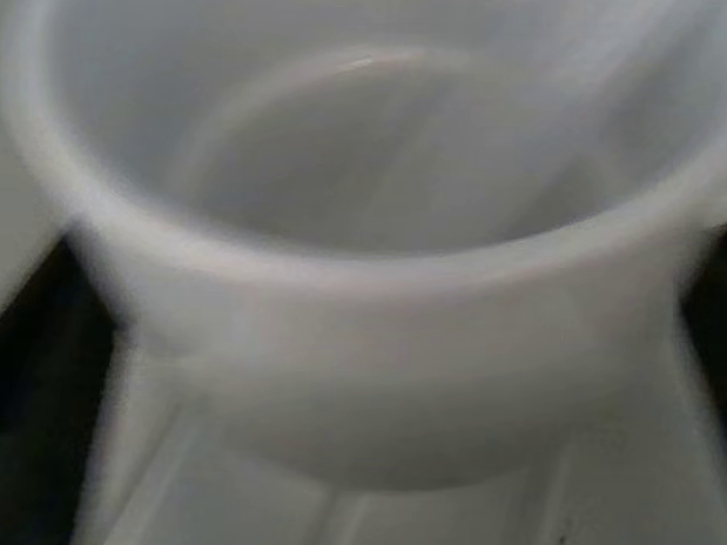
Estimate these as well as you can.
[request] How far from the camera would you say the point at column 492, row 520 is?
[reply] 5.0 inches
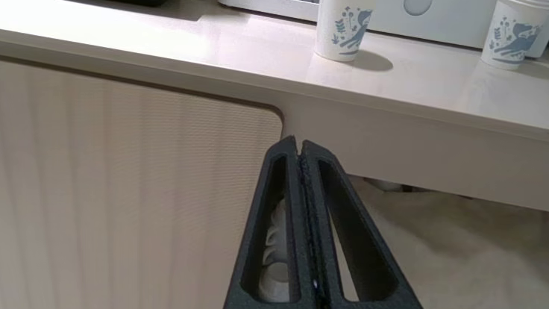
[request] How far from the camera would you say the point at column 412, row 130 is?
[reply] 21.6 inches
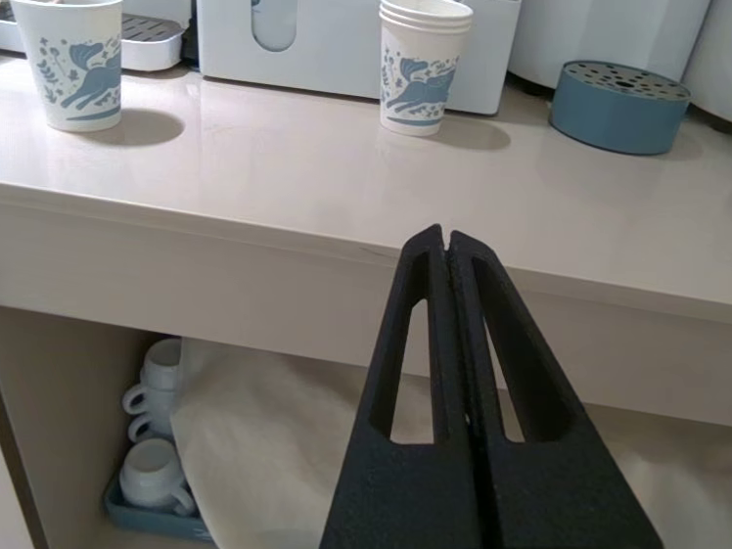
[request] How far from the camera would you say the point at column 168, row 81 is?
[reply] 22.9 inches
